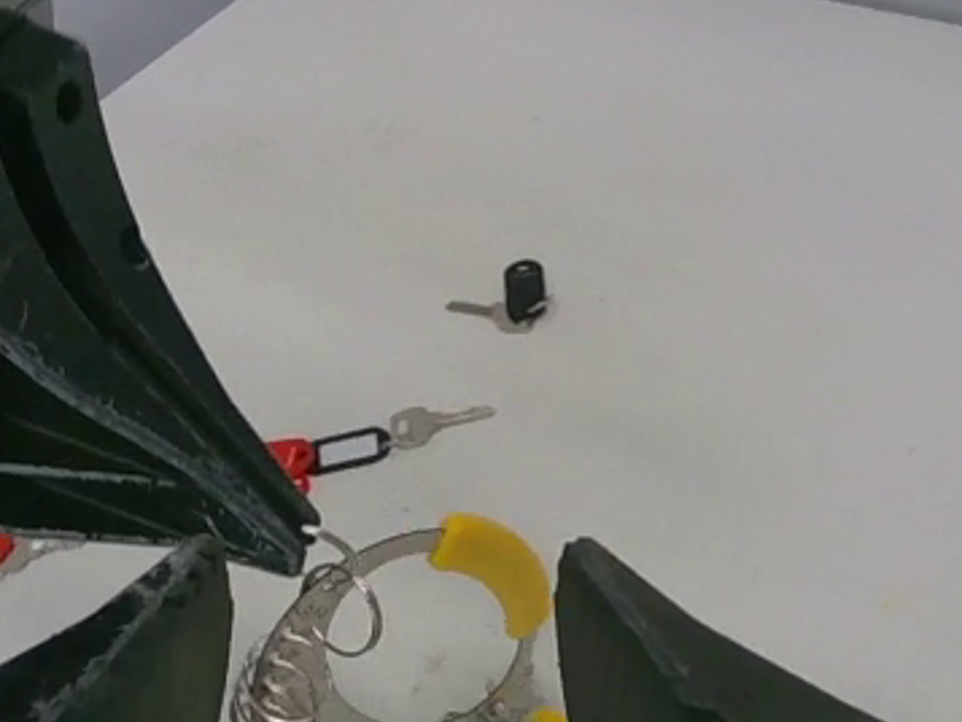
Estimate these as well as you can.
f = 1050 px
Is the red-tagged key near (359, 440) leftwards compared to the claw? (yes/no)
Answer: yes
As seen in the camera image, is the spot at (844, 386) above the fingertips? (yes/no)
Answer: yes
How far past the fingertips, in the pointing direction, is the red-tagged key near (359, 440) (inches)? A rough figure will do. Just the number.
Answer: 10
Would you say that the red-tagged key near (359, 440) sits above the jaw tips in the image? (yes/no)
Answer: yes
